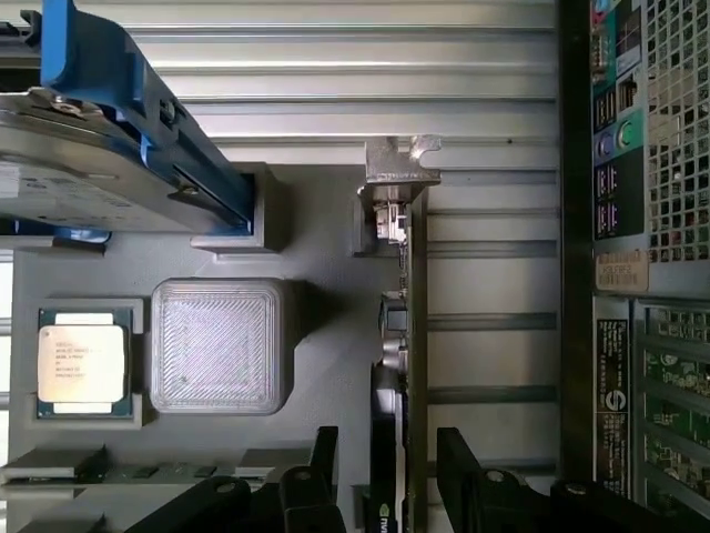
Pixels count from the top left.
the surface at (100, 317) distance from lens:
0.214 m
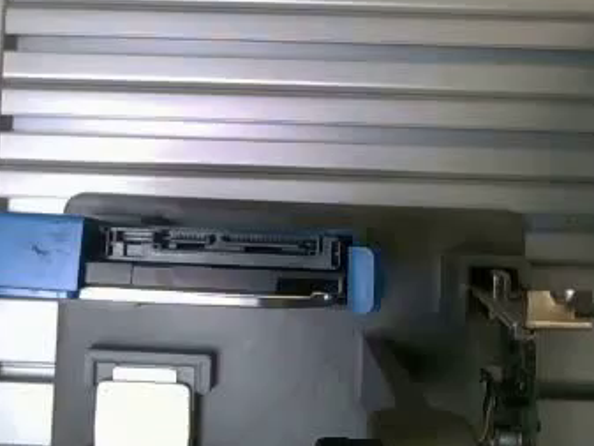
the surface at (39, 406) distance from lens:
0.334 m
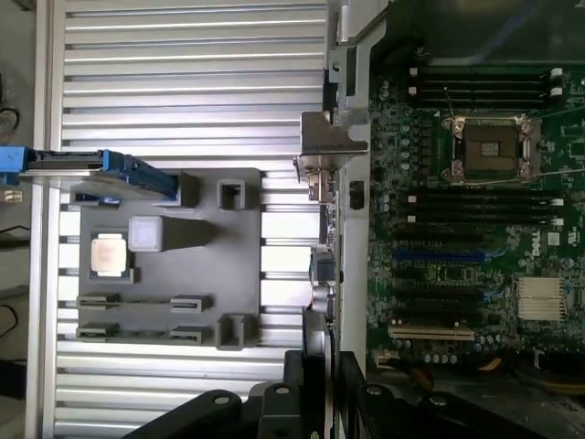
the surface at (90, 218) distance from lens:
0.426 m
